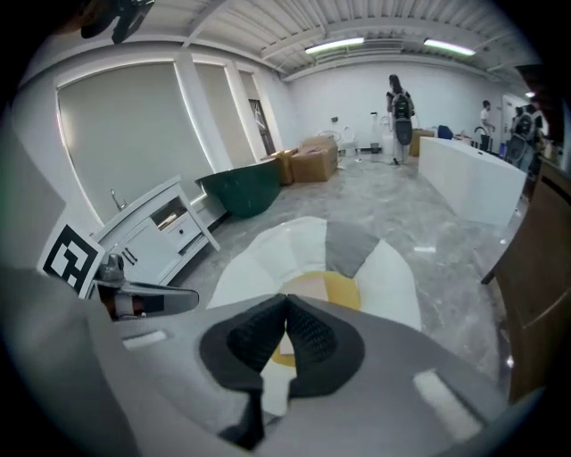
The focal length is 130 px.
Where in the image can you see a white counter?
(473, 183)

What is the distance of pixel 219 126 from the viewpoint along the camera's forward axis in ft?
5.54

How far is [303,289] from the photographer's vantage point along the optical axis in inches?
19.59

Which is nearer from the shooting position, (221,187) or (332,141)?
(221,187)

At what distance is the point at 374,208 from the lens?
1.18m

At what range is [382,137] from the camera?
276.2 centimetres

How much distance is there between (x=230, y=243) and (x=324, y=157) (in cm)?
174.6

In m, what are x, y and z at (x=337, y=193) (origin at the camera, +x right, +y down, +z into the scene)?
(0.639, -0.463, 1.613)

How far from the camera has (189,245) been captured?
3.423 feet

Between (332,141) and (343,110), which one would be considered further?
(343,110)

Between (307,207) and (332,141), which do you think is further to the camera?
(332,141)

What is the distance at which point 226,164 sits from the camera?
5.897 ft

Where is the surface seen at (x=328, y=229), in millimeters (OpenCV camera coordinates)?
(227, 0, 716)

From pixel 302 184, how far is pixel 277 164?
522 millimetres

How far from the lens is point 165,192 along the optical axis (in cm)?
81.0

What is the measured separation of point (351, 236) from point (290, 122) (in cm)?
390.5

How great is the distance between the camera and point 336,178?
2.02 m

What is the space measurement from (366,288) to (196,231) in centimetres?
128.5
